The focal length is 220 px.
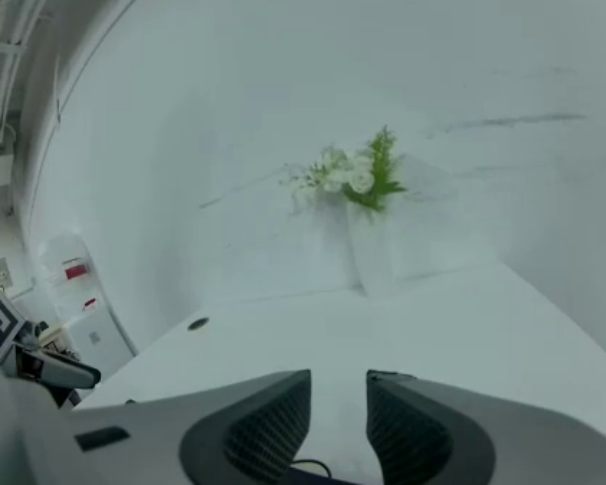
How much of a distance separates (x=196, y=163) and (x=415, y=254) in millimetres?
631

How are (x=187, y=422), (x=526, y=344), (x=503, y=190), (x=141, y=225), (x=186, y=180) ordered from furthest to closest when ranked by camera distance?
(x=141, y=225), (x=186, y=180), (x=503, y=190), (x=526, y=344), (x=187, y=422)

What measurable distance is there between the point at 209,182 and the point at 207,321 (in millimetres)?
392

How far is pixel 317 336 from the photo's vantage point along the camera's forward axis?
1.204 feet

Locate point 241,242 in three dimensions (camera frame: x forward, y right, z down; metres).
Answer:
(0.600, -0.171, -0.001)

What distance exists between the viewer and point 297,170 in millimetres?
496

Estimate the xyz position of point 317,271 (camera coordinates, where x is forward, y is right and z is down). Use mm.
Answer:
(534, 35, 71)

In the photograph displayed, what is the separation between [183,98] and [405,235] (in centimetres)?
72.9

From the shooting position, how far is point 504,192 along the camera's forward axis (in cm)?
33.5

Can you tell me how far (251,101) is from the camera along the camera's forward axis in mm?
499

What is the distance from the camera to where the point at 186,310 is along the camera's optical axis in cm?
77.9

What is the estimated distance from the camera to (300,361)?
313mm

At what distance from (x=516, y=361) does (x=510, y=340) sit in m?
0.04

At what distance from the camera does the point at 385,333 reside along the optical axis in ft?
1.02

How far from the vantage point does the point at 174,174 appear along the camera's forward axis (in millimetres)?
642

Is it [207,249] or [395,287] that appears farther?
[207,249]

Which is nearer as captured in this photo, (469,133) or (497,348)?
(497,348)
